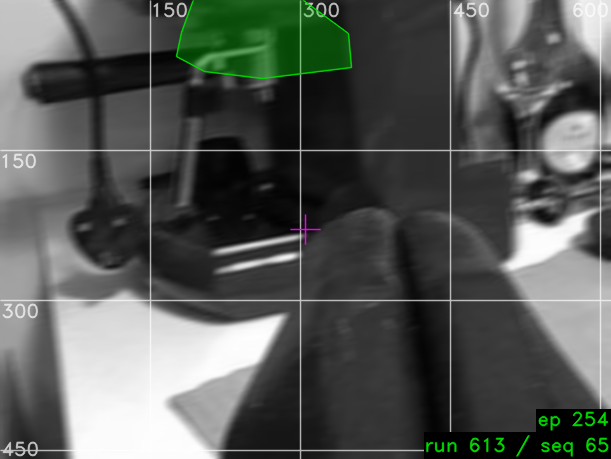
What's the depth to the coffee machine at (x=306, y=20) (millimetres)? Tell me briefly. I'd say 490 mm.
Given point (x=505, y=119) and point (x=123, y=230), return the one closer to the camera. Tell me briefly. Going with point (x=123, y=230).
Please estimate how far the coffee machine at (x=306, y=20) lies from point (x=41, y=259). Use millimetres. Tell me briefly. I'd say 323 mm.
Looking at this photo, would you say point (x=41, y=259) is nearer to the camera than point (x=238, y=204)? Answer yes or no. no
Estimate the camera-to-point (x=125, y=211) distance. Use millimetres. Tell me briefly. It's roughly 531 mm from the lens.
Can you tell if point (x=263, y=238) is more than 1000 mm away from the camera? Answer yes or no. no
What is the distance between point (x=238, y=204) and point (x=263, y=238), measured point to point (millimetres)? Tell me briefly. About 70 mm, straight-line.
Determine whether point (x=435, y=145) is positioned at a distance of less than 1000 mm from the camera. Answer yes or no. yes
